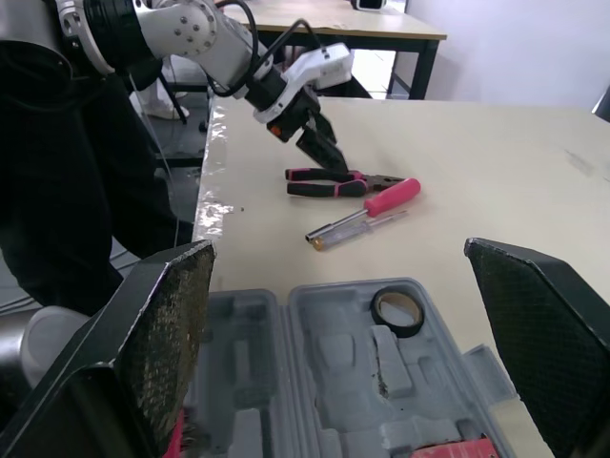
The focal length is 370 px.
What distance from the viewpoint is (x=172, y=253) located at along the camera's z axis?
3.27 inches

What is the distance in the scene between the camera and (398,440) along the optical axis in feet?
0.76

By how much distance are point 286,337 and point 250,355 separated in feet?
0.10

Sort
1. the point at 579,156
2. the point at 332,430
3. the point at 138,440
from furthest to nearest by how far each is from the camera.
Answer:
the point at 579,156
the point at 332,430
the point at 138,440

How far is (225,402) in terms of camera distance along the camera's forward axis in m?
0.25

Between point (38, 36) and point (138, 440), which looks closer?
point (138, 440)

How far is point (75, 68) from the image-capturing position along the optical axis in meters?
0.32

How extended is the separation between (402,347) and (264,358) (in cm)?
10.7

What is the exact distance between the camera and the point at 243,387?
0.845ft

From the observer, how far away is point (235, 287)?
338 millimetres

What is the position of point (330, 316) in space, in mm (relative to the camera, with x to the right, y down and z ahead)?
(20, 72, 309)

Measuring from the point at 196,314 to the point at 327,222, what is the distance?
34.2cm

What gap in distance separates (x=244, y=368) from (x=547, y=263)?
0.765ft

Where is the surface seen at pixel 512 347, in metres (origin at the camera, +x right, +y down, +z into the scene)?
(0.045, 0.026, 0.081)

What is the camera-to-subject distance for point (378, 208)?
1.396 ft

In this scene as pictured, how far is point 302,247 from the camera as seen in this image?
388 mm

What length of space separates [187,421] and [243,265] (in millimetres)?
154

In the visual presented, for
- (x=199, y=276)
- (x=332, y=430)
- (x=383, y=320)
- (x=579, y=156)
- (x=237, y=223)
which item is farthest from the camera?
(x=579, y=156)

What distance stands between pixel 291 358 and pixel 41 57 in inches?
11.89

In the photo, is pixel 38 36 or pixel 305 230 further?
pixel 305 230

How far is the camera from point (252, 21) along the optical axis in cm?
36.5

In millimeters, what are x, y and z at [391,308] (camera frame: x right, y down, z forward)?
(72, 67, 317)

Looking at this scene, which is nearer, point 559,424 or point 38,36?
point 559,424
